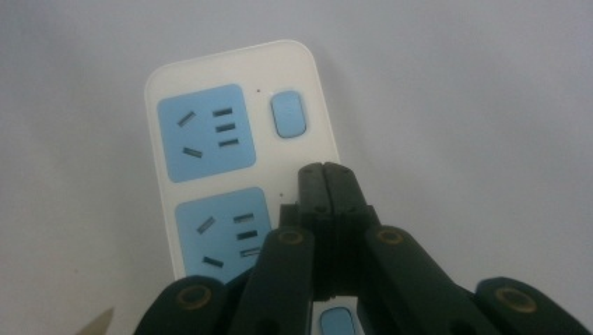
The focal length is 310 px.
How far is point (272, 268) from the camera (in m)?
0.061
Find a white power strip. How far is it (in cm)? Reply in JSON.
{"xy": [239, 119], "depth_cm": 11.8}
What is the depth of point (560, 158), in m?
0.147
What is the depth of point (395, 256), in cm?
6.4
